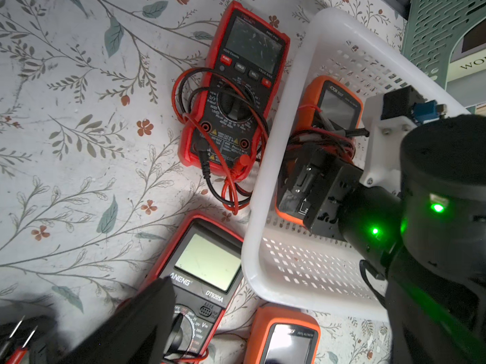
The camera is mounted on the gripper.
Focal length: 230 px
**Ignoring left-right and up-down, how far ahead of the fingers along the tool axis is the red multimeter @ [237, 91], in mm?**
168 mm.

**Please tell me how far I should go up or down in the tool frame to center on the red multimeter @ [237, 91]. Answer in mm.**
Move 43 mm up.

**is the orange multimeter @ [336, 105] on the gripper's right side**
yes

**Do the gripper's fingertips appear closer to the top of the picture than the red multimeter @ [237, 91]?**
No.

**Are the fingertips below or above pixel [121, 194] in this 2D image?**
In the 2D image, the fingertips are below pixel [121, 194].

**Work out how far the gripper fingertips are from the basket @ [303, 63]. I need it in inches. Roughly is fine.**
Roughly 7 in.

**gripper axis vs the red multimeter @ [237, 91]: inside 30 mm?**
no

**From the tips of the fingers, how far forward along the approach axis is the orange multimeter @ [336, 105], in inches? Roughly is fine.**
I'd say 9 in.

